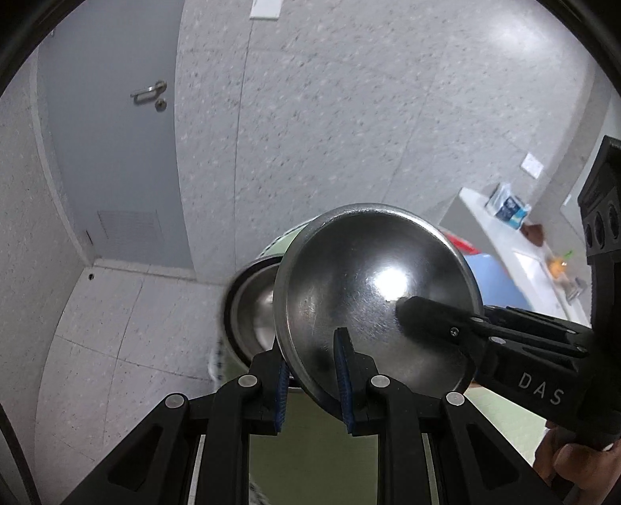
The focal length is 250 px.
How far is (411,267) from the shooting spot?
0.519 feet

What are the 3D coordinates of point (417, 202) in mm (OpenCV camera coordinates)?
(541, -259, 1166)

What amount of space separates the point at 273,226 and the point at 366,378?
3.903ft

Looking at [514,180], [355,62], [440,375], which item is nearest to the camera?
[440,375]

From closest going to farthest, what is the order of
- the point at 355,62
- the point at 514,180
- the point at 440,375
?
the point at 440,375, the point at 355,62, the point at 514,180

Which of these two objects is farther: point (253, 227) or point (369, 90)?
point (253, 227)

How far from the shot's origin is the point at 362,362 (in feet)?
0.29

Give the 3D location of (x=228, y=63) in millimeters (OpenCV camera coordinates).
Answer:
(-299, -704, 685)

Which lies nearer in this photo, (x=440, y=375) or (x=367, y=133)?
(x=440, y=375)

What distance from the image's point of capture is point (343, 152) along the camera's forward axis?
3.213ft

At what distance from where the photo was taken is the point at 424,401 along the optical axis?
0.07 meters

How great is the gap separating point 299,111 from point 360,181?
1.372 feet

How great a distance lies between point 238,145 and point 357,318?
97.9 centimetres

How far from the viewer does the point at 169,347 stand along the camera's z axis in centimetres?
104.2

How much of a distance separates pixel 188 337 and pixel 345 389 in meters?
1.28

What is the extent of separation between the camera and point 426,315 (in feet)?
0.43

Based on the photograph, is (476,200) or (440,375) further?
(476,200)

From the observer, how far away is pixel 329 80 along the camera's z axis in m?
0.76

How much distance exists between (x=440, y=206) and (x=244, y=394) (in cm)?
135.4

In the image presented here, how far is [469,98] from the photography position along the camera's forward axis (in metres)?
0.76

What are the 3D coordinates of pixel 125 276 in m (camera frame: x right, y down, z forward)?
(-1.161, 0.133, 1.243)

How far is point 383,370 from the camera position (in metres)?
0.13

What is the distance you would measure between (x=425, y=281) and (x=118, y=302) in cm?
156.0
